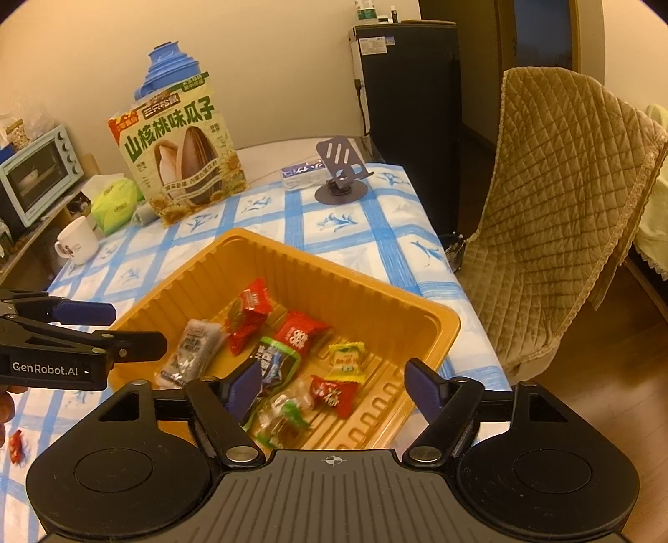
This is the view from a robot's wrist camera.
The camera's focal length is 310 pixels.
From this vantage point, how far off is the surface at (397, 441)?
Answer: 213 mm
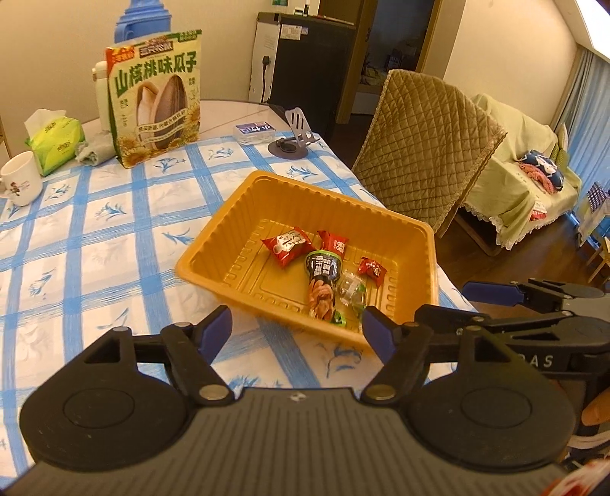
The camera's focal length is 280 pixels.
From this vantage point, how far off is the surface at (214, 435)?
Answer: 45 mm
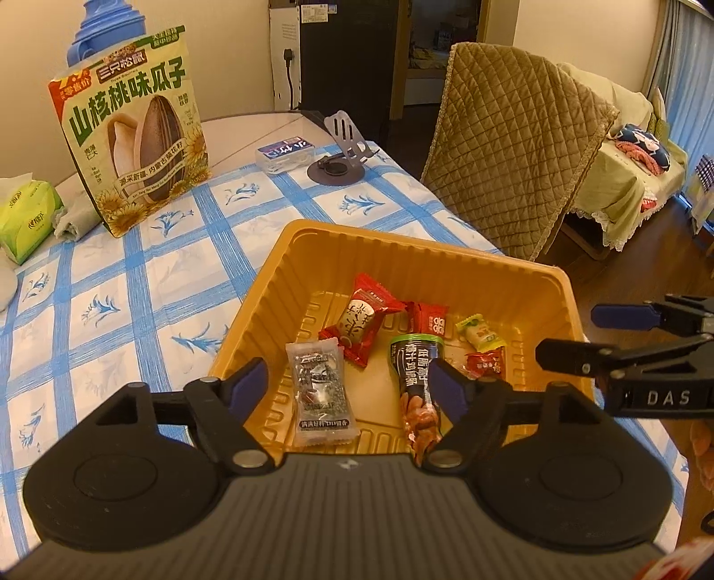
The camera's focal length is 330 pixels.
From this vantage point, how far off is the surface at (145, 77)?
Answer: 294 mm
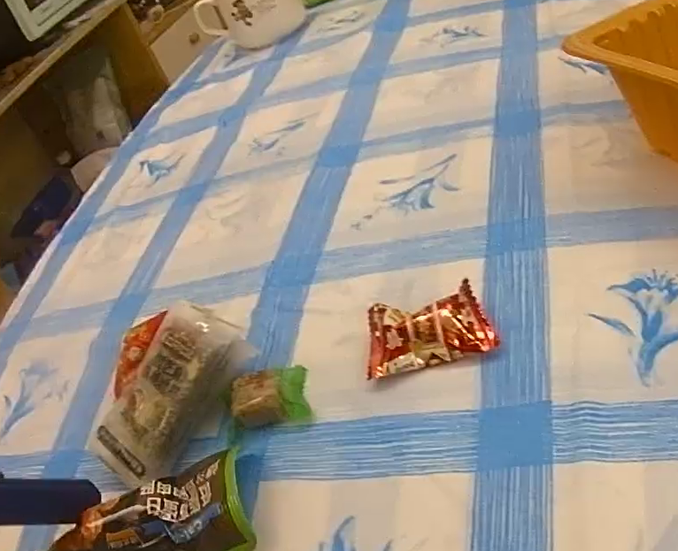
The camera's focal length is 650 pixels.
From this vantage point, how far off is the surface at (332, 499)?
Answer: 239 mm
